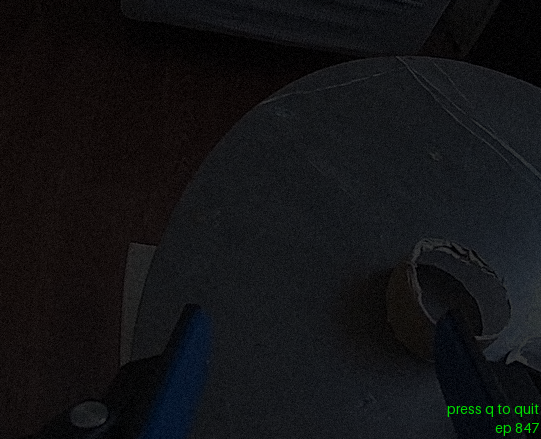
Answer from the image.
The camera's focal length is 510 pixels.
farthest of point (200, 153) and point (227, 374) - point (200, 153)
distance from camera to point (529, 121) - 317 millimeters
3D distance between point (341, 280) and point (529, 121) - 216 millimeters
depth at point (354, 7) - 959 millimeters
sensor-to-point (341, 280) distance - 193 millimeters
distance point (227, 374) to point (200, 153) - 800 millimeters
